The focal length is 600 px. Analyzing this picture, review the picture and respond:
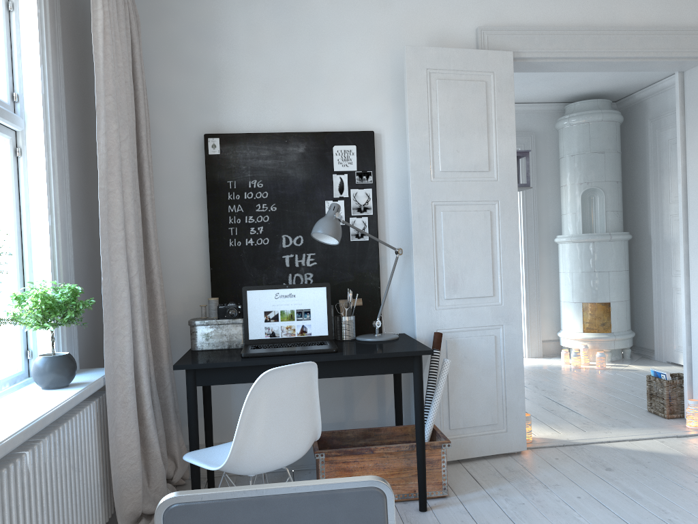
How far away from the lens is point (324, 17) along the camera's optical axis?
3.44 m

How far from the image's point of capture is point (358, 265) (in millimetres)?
3435

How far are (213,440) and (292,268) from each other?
1.02m

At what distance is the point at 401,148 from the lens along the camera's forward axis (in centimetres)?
351

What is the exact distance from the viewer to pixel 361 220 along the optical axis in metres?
3.43

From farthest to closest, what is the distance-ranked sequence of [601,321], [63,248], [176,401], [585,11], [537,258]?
[537,258], [601,321], [585,11], [176,401], [63,248]

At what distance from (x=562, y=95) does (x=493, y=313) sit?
3857mm

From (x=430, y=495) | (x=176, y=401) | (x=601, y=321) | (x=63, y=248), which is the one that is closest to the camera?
(x=63, y=248)

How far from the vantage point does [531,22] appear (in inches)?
141

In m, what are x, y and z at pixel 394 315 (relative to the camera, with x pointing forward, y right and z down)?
(3.52, 0.26, 0.25)

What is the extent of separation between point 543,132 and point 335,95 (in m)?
4.04

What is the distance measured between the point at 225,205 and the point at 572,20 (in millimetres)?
2330

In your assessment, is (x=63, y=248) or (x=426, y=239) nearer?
(x=63, y=248)

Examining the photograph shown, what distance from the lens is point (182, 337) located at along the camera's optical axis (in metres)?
3.39

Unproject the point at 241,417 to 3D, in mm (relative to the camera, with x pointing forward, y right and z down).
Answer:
(2106, -374, 502)

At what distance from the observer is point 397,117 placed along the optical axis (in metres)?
3.50

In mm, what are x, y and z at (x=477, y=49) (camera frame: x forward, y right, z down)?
(3437, 731, -1270)

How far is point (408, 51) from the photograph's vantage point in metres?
3.33

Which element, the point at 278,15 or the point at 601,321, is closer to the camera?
the point at 278,15

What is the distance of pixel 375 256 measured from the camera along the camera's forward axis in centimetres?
344

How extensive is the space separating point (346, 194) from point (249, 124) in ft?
2.21

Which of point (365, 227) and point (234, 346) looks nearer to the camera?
point (234, 346)

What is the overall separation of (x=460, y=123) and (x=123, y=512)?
2.59m
